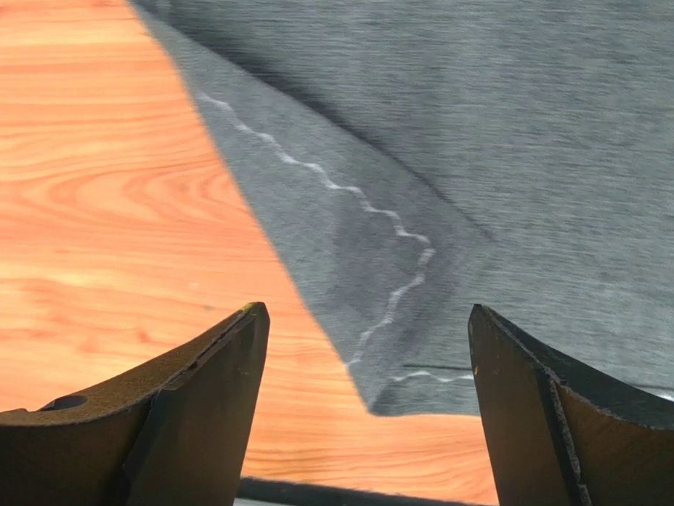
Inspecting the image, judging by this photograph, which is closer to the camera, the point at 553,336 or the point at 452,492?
the point at 553,336

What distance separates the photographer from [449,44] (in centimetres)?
18.4

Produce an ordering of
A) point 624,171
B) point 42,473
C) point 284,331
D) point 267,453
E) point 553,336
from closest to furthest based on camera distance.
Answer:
point 42,473
point 624,171
point 553,336
point 284,331
point 267,453

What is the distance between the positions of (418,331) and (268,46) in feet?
0.475

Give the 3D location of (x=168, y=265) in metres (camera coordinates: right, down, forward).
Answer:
(-0.085, 0.007, 0.246)

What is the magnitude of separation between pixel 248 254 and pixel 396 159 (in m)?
0.086

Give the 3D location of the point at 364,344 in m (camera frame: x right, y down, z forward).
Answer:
(0.014, 0.046, 0.235)

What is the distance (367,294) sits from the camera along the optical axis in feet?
0.741

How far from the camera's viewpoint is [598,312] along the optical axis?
20.3 centimetres

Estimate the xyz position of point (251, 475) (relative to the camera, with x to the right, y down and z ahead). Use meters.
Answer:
(-0.050, 0.131, 0.279)

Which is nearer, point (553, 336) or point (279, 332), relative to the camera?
point (553, 336)

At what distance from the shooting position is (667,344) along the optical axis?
0.199 m

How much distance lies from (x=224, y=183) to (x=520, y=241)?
13.7cm

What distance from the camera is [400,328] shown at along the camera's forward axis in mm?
227

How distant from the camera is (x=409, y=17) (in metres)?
0.185

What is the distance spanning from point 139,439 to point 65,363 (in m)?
0.254

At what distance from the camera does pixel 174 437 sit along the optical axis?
81 mm

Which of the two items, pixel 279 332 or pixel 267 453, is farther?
pixel 267 453

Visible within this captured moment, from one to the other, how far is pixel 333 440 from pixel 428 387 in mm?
64

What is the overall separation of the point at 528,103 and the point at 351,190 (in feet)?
0.268

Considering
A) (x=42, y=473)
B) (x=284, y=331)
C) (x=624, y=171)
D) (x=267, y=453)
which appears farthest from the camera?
(x=267, y=453)

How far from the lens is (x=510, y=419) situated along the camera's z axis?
0.102 m

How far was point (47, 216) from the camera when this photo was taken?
0.834 feet
